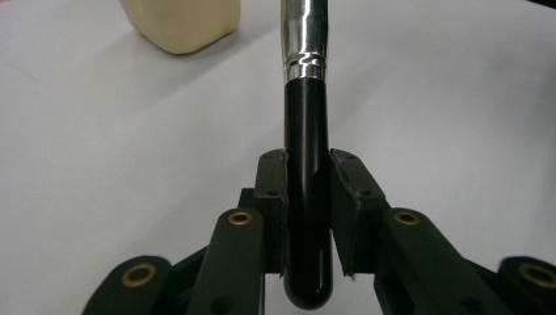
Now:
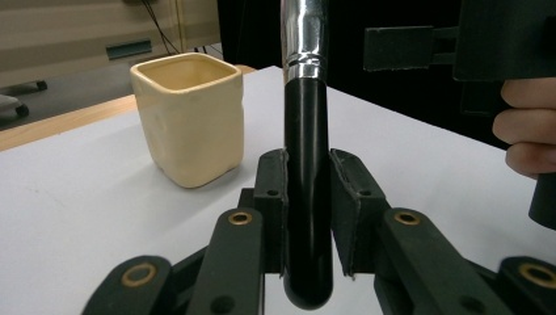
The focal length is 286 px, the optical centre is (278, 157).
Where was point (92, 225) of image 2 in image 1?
[71, 96]
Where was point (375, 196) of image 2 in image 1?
on the gripper
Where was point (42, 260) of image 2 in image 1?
[21, 131]
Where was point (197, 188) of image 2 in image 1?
[189, 55]
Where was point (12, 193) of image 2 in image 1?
out of view
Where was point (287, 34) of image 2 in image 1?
moved
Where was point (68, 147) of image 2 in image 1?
[27, 13]
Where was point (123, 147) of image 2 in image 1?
[95, 13]
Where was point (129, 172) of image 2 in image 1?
[106, 40]
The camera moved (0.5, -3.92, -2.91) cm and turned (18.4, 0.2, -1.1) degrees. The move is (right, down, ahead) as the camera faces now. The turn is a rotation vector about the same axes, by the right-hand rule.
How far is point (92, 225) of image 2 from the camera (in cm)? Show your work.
Same point in image 1: (71, 96)
Lens distortion: small
Without the rotation = (71, 96) rotated by (-18.4, -0.2, 1.1) degrees = (74, 185)
Shift in y = 185 - 225 = -40 px
Pixels from centre = 185 - 157 = 28 px
Depth = (focal length * move down - pixels from centre * move ahead) / shift = (286 * (-3.92) - 28 * (-2.91)) / (-40) = (-1121.12 - (-81.48)) / (-40) = -1039.64 / (-40) = 26.0 cm
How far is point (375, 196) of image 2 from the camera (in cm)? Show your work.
Same point in image 1: it moves with the camera, so can't triangulate
Depth ≈ 7.0 cm
